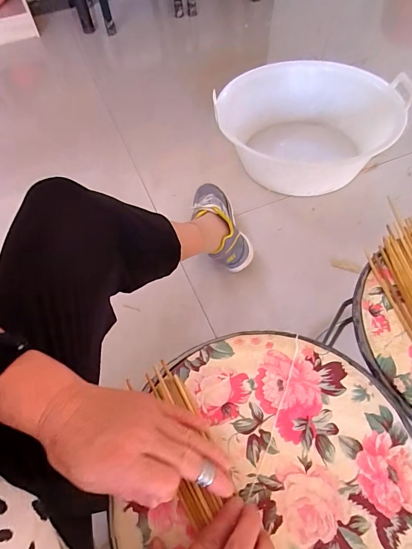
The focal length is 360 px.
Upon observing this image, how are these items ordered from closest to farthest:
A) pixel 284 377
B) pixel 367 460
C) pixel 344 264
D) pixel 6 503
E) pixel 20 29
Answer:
pixel 6 503
pixel 367 460
pixel 284 377
pixel 344 264
pixel 20 29

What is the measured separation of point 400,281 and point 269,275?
16.44 inches

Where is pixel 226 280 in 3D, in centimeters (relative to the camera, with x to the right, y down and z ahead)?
(4.7, 1.3, 82.4)

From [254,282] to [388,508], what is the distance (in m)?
0.56

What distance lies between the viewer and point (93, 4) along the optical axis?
6.106 ft

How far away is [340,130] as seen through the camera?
104.4 cm

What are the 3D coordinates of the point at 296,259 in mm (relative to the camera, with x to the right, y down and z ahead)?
(215, -35, 841)

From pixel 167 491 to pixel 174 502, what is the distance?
0.05 m

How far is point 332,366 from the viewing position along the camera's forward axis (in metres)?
0.36

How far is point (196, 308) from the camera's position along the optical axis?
0.79 meters

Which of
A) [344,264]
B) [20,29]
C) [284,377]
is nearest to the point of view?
[284,377]

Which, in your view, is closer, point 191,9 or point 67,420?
point 67,420

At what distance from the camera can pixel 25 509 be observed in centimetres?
26.2

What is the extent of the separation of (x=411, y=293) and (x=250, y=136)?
0.82 metres

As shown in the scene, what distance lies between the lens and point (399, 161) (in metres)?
0.97

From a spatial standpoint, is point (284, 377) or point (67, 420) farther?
point (284, 377)

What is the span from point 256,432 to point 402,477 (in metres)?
0.13

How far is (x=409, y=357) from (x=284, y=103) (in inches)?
37.15

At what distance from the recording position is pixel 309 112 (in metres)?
1.11

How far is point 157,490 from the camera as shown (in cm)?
26.6

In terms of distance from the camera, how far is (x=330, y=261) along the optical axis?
2.686 ft

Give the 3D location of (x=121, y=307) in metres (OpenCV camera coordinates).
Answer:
(-0.182, 0.071, 0.782)

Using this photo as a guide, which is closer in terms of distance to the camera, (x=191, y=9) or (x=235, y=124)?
(x=235, y=124)
